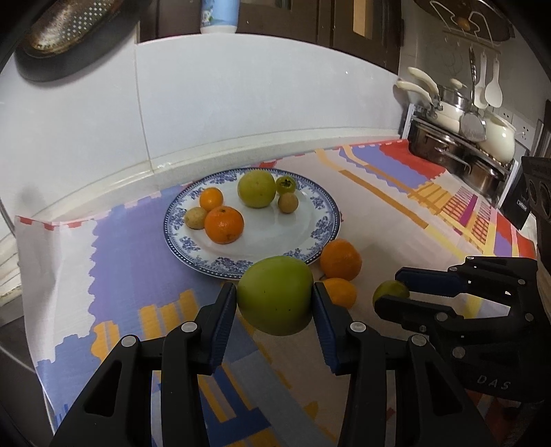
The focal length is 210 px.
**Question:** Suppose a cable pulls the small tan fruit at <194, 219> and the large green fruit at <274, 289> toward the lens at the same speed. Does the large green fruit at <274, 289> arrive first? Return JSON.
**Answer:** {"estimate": "yes"}

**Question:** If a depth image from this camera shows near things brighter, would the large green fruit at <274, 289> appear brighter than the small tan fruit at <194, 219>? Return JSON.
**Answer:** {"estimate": "yes"}

